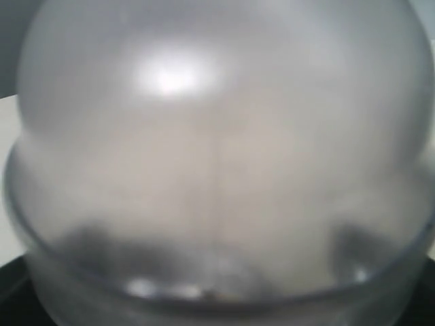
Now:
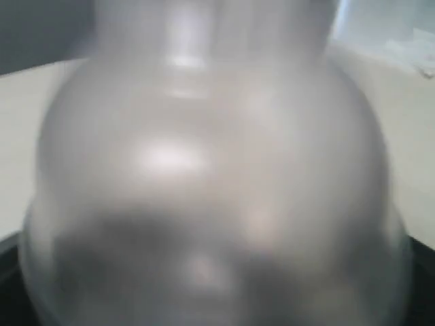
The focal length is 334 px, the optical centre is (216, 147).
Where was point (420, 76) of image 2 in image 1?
out of view
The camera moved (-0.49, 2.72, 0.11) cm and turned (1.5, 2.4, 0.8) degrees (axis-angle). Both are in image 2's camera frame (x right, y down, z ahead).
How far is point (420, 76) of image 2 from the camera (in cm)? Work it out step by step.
In image 1: out of view, so can't triangulate
Depth ≈ 66.3 cm
